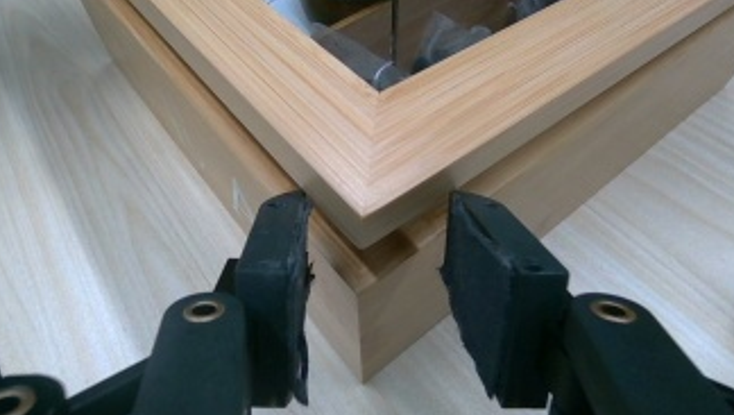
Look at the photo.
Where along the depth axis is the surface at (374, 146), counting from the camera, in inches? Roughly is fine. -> about 4 inches
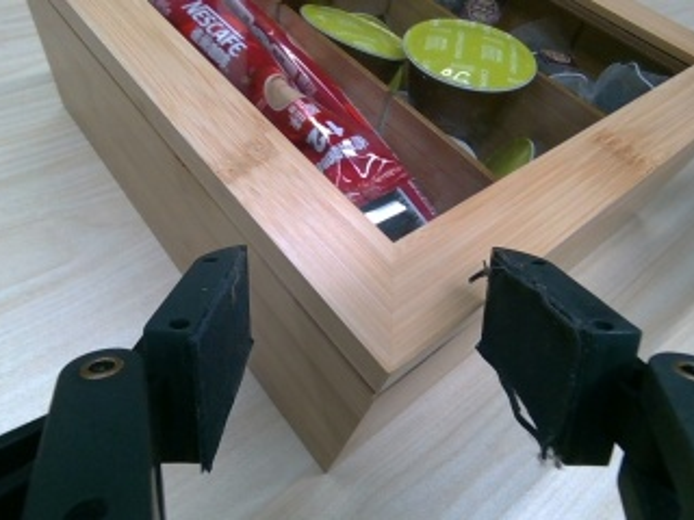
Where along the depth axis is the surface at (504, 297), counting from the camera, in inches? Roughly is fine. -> about 3 inches
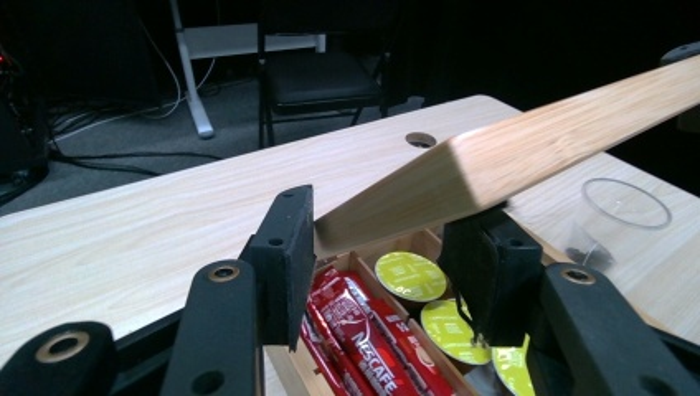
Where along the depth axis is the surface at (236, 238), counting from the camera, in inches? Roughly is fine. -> about 15 inches
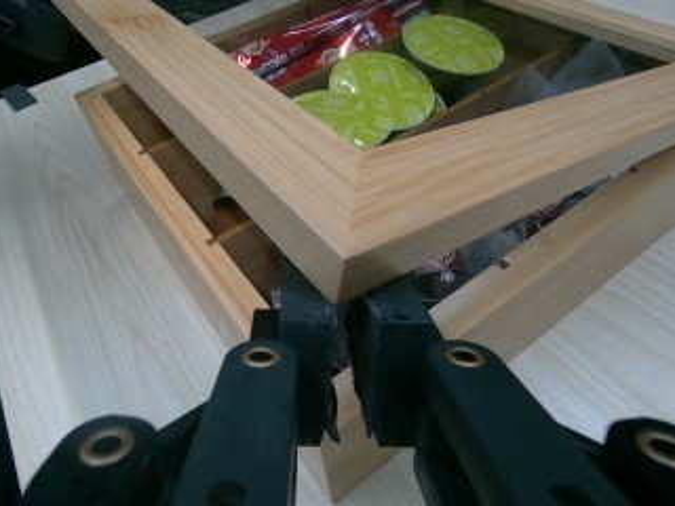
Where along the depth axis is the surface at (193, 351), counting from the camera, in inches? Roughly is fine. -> about 9 inches
